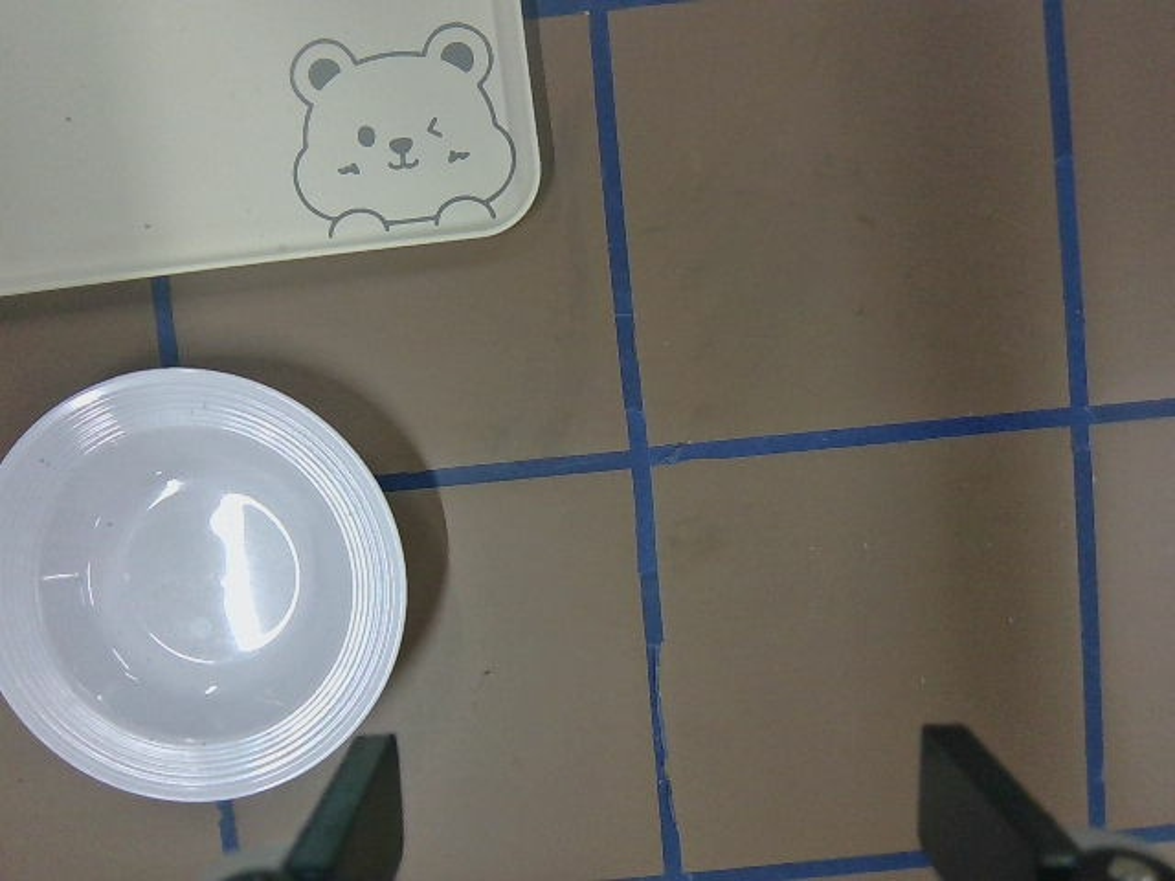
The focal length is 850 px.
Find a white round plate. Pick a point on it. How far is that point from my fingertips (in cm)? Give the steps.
Where the fingertips would meet: at (654, 747), depth ≈ 16.0 cm
White round plate: at (193, 582), depth ≈ 46.4 cm
Ahead = object depth - fingertip depth = 46.4 - 16.0 = 30.4 cm
Right of the fingertips ≈ -22.8 cm
Down from the fingertips ≈ 2.0 cm
Straight-line distance = sqrt(ahead^2 + right^2 + down^2) = sqrt(30.4^2 + (-22.8)^2 + 2.0^2) = 38.1 cm
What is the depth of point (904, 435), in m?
0.463
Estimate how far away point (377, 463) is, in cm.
46.4
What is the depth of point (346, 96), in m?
0.444
